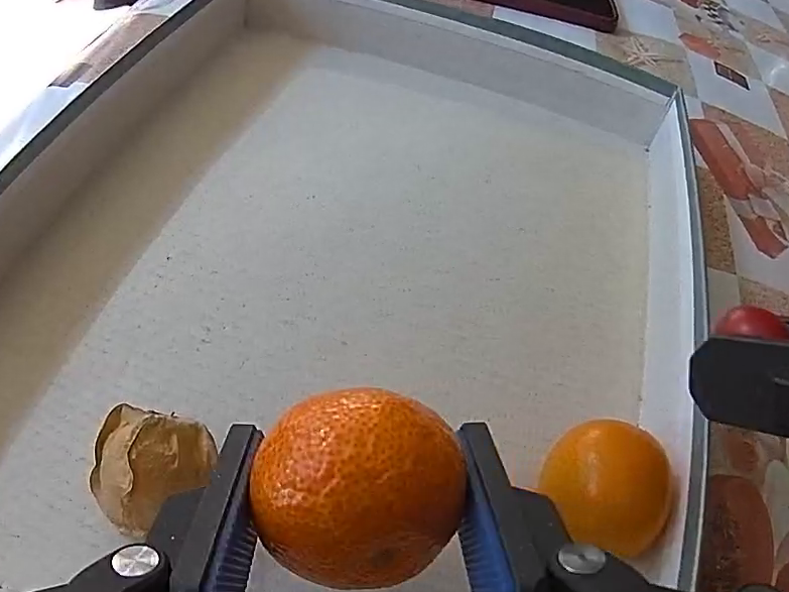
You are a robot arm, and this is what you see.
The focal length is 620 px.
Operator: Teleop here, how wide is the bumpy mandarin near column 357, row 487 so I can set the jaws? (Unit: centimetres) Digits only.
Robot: 3.6
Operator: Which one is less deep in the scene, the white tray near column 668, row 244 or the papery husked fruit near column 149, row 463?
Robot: papery husked fruit
